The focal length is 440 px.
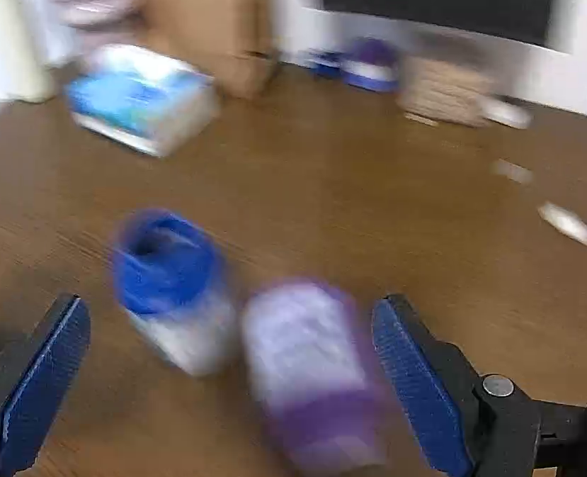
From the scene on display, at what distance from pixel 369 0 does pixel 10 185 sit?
1.409ft

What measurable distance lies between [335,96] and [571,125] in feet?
1.008

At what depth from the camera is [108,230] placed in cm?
36.0

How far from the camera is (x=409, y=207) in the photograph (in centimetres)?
36.8

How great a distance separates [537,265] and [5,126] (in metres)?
0.654

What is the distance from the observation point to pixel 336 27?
51.6cm

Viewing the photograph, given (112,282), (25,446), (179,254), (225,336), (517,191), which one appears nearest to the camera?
(25,446)

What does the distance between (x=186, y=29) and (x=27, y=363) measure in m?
0.513

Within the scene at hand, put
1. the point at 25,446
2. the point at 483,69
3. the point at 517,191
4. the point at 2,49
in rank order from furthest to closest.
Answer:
the point at 2,49
the point at 483,69
the point at 517,191
the point at 25,446

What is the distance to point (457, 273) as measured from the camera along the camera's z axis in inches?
12.52

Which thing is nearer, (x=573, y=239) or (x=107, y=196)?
(x=573, y=239)

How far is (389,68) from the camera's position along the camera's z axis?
0.498 metres

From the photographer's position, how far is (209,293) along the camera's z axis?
0.236 meters

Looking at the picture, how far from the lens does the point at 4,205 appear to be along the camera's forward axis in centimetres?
38.5

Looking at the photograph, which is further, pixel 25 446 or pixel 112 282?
pixel 112 282

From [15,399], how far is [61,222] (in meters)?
0.346

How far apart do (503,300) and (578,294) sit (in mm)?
72

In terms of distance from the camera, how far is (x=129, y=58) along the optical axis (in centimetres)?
42.8

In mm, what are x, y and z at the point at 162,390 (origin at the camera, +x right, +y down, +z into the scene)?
(-81, 101, 261)

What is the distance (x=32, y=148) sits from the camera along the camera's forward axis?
0.454m

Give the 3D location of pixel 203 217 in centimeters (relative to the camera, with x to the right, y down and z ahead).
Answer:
(-7.7, -1.7, 36.9)

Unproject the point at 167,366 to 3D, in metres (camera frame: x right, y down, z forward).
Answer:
(-0.081, 0.087, 0.273)

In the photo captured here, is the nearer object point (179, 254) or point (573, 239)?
point (179, 254)
